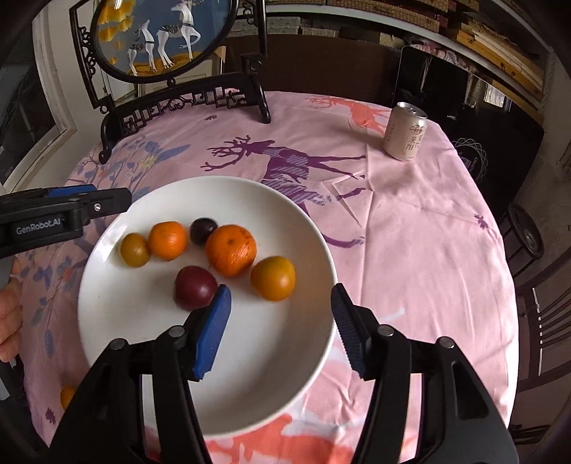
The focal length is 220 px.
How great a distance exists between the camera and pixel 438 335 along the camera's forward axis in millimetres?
158

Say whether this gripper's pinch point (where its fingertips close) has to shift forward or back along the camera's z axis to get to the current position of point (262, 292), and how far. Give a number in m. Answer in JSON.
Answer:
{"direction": "forward", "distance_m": 0.041}

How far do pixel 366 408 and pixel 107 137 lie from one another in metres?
0.628

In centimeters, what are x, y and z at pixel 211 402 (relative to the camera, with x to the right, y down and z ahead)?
(-5.7, 13.5, 12.9)

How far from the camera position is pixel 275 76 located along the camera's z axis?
0.874 m

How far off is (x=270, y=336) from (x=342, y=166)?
0.789 ft

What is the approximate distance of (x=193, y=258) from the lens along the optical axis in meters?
0.207

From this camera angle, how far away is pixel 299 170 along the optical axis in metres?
0.287

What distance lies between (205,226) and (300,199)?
11.4 cm

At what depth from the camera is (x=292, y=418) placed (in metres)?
0.130

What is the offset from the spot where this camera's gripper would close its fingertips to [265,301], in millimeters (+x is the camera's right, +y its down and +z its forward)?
(-16, 23, 55)

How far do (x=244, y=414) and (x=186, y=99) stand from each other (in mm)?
521

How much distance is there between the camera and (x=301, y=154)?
1.027 ft

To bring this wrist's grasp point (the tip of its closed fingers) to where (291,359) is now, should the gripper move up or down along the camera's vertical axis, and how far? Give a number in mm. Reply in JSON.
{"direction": "down", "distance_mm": 59}

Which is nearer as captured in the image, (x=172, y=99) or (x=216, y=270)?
(x=216, y=270)

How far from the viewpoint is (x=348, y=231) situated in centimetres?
23.2

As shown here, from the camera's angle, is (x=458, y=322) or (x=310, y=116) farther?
(x=310, y=116)

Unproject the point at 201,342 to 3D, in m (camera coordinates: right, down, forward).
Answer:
(-0.031, 0.042, 0.072)

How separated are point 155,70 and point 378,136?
1.534ft

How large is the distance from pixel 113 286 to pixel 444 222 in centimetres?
41.0

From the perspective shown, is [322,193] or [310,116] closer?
[322,193]

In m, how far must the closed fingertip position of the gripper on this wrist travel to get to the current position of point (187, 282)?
0.080

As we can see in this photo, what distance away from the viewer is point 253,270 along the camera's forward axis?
6.92 inches

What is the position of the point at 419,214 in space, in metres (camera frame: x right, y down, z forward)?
(0.175, -0.023, 0.241)

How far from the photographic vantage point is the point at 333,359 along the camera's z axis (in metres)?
0.159

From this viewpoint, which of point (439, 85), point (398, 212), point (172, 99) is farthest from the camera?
point (439, 85)

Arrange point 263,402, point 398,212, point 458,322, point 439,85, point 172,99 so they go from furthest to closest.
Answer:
point 439,85
point 172,99
point 398,212
point 458,322
point 263,402
